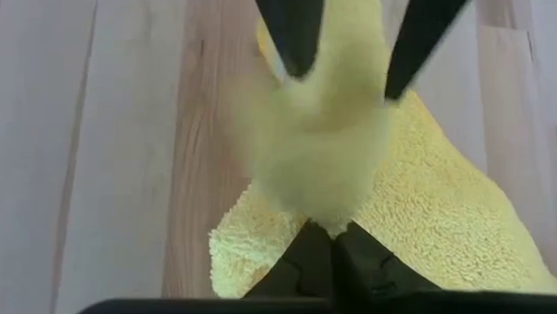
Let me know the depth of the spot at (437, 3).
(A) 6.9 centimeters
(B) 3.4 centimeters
A

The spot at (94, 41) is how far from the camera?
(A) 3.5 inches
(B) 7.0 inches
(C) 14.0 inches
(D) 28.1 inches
B

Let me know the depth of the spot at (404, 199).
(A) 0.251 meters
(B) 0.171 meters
B

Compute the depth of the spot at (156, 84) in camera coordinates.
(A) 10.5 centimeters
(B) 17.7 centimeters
B

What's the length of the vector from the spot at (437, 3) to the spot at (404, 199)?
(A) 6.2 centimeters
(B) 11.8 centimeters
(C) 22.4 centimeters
B

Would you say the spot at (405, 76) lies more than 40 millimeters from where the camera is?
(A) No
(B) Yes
B

